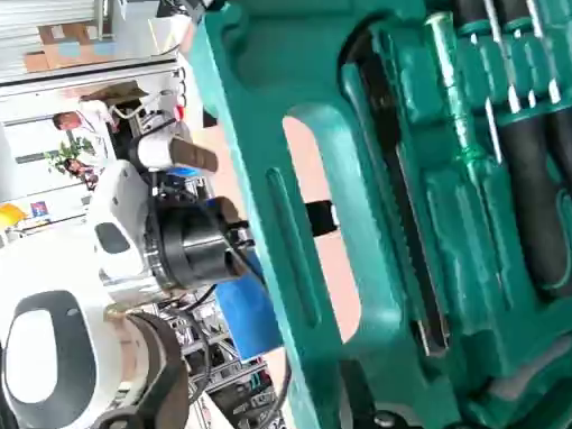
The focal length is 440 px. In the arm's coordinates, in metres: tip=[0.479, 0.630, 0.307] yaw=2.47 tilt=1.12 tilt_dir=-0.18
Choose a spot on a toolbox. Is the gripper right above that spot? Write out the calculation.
Toolbox: pixel (468, 91)
Going straight down, the gripper lands at: (363, 331)
Offset right in the image ≈ -0.035 m, ignoring height (the point only appears right of the landing spot because of the viewpoint)
Offset up in the image ≈ 0.077 m
Image right, in the arm's axes = (cos(yaw), sin(yaw)) = (cos(2.47), sin(2.47)) = (-0.783, 0.622)
Image up, in the arm's axes = (-sin(yaw), cos(yaw)) = (-0.622, -0.783)
Move = offset right × image right + offset up × image up = -0.035 × (-0.783, 0.622) + 0.077 × (-0.622, -0.783) = (-0.020, -0.082) m
Target = tip + move = (0.479, 0.630) + (-0.020, -0.082) = (0.459, 0.548) m
Length of the move = √((-0.020)² + (-0.082)²) = 0.084 m
Lined up (within 0.02 m)? 0.084 ≥ 0.02, so no
